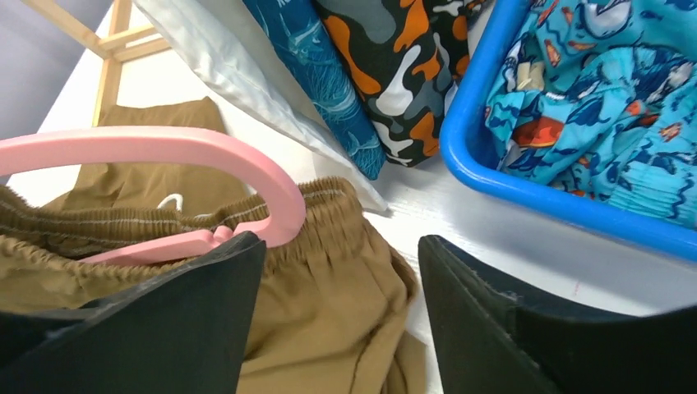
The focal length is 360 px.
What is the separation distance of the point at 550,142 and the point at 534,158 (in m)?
0.018

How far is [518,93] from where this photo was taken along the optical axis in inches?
10.83

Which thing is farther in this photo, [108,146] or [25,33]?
[25,33]

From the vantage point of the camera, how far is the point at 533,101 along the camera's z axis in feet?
0.900

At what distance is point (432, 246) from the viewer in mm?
129

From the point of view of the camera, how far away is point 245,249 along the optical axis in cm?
12.4

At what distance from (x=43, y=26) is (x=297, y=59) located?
61.8cm

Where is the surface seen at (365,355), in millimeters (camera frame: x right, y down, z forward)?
(16, 131, 289)

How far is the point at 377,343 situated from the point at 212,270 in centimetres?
22.9

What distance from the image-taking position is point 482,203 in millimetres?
361

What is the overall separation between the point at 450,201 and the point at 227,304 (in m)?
0.303

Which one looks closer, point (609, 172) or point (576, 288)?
point (609, 172)

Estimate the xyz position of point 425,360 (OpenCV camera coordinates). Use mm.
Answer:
(76, 157, 334)

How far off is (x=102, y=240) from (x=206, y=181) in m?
0.232

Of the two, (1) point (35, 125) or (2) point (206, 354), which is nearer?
(2) point (206, 354)

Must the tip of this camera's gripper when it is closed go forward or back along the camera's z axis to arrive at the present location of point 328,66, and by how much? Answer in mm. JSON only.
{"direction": "forward", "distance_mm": 91}

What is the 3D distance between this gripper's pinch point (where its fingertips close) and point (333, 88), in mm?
143

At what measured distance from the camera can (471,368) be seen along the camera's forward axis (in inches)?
3.56

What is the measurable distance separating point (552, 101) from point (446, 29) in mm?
156

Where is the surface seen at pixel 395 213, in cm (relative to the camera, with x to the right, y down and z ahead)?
(5.4, 1.9, 38.3)

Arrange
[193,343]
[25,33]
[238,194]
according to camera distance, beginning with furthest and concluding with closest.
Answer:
[25,33], [238,194], [193,343]

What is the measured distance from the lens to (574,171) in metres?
0.286

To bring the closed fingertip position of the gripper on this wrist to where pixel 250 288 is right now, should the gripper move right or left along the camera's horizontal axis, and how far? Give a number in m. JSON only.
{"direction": "left", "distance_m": 0.033}

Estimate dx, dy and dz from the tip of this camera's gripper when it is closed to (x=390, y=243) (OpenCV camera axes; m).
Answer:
(0.050, 0.033, 0.227)

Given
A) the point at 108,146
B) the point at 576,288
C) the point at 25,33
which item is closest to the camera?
the point at 108,146

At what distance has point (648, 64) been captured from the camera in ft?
0.883

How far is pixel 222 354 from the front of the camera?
0.102 m
